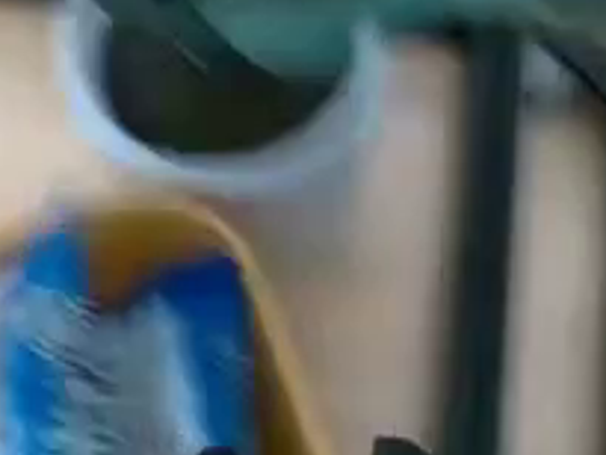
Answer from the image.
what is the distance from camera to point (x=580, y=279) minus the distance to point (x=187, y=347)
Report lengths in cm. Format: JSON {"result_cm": 9}
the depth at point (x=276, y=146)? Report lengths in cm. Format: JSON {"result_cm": 27}
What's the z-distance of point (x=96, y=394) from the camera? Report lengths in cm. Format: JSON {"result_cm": 23}
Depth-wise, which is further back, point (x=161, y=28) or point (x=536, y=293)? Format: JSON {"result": "point (x=536, y=293)"}
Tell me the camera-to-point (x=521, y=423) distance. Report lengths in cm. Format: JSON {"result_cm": 32}
